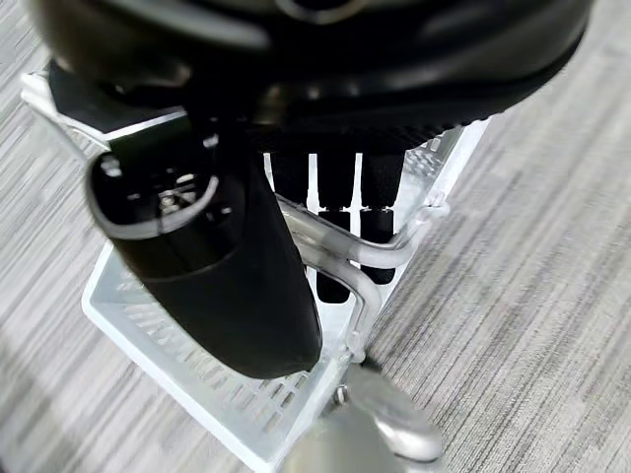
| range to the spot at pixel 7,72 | 107.6 centimetres |
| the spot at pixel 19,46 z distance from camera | 110.2 centimetres |
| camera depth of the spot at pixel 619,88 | 61.8 centimetres |
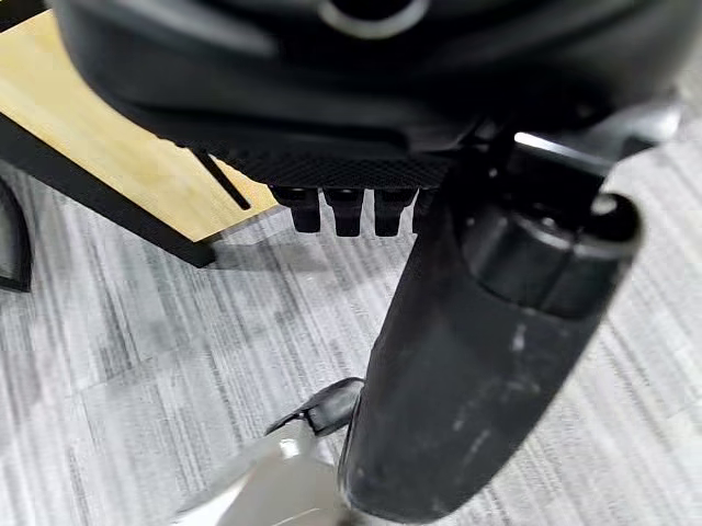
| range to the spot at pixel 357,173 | 7.8 centimetres |
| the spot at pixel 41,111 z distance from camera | 29.2 centimetres |
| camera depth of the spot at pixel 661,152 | 65.8 centimetres |
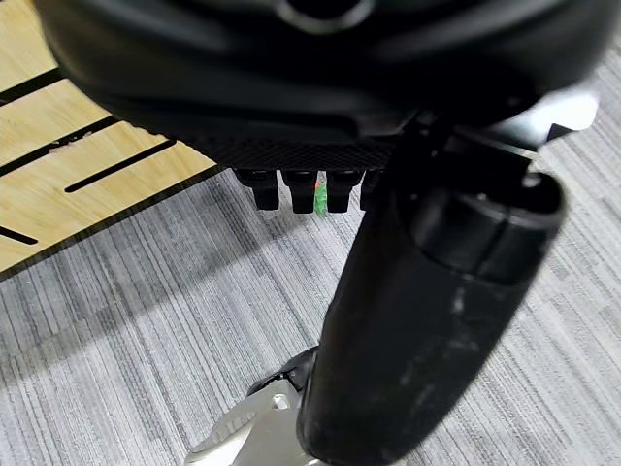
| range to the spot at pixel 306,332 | 61.2 centimetres |
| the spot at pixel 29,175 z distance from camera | 41.5 centimetres |
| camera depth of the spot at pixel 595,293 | 66.9 centimetres |
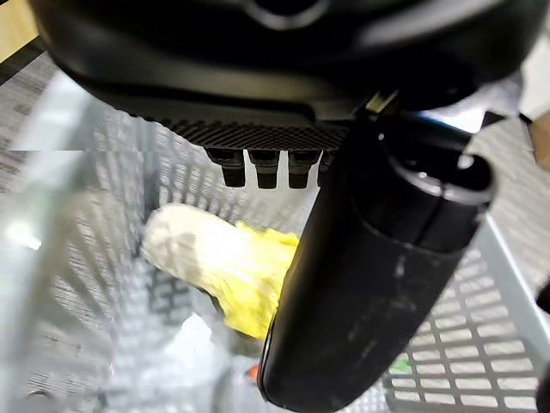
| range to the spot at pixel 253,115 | 6.0 centimetres |
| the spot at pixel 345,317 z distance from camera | 6.4 centimetres |
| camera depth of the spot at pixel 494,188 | 4.9 centimetres |
